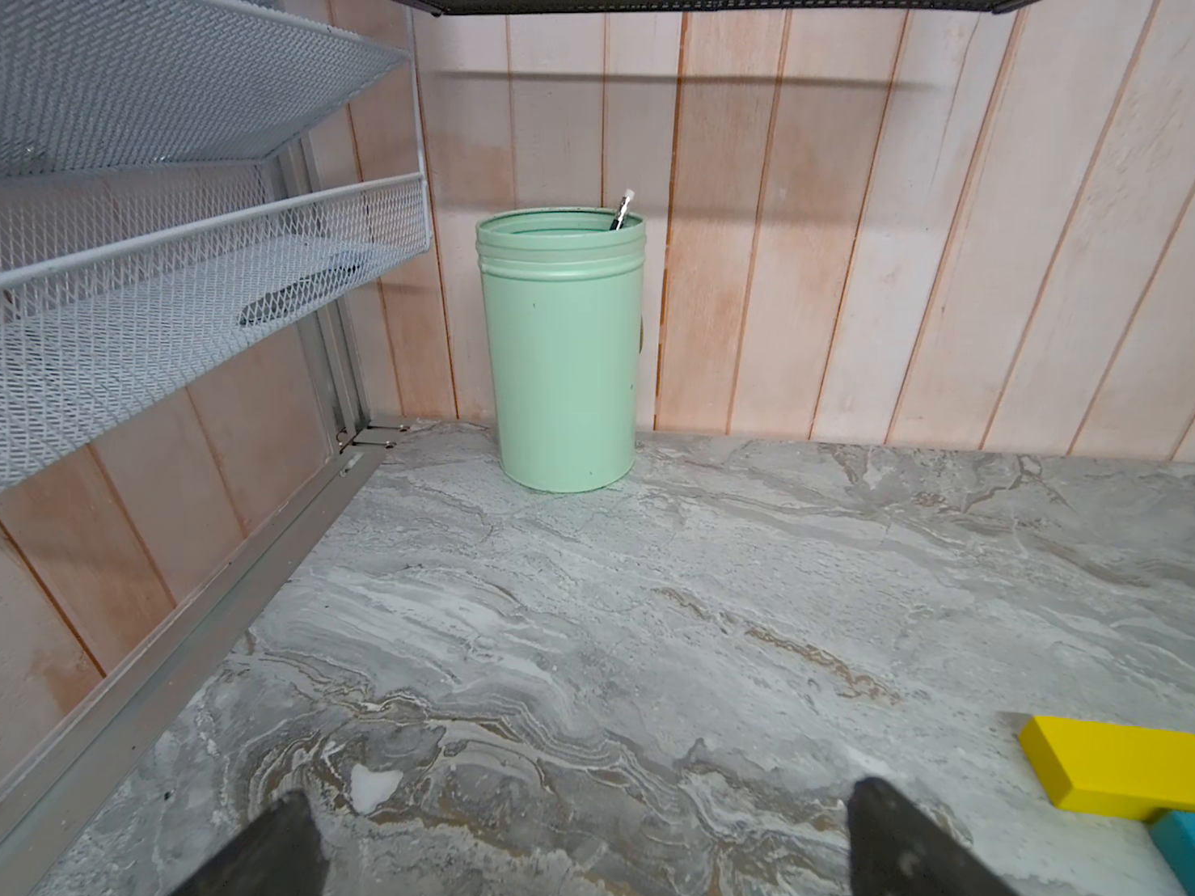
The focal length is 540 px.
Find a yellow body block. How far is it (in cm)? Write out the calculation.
Position in the image: (1112, 770)
Edges: (1133, 819), (1143, 728)
Size in the image = √((1143 - 1133)² + (819 - 728)²) = 92 px
Real size ≈ 3.5 cm
Distance from the camera = focal length × real size / size in the image = 540 × 3.5 / 92 = 20.5 cm
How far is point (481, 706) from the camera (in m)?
0.25
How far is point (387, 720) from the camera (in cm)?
24.6
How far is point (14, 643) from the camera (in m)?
0.25
